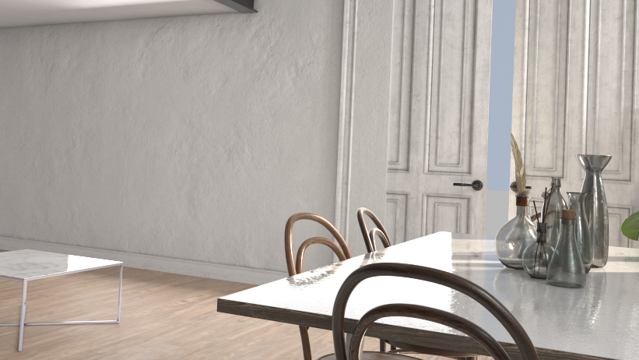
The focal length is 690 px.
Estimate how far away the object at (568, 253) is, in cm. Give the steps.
Opposite edges: (573, 210), (565, 287)
True size: about 21.8 cm
Apparent size = sqrt((573 - 565)^2 + (287 - 210)^2) = 77 px
Distance = focal length * true size / apparent size = 690 * 21.8 / 77 = 195.4 cm
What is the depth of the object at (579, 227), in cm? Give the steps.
Opposite edges: (575, 192), (586, 272)
True size: about 26.3 cm
Apparent size = sqrt((586 - 575)^2 + (272 - 192)^2) = 81 px
Distance = focal length * true size / apparent size = 690 * 26.3 / 81 = 224.0 cm
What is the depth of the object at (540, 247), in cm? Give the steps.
Opposite edges: (553, 187), (526, 272)
True size: about 26.8 cm
Apparent size = sqrt((553 - 526)^2 + (272 - 187)^2) = 89 px
Distance = focal length * true size / apparent size = 690 * 26.8 / 89 = 207.8 cm
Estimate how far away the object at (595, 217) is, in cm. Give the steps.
Opposite edges: (595, 154), (593, 267)
True size: about 39.0 cm
Apparent size = sqrt((595 - 593)^2 + (267 - 154)^2) = 113 px
Distance = focal length * true size / apparent size = 690 * 39.0 / 113 = 238.1 cm
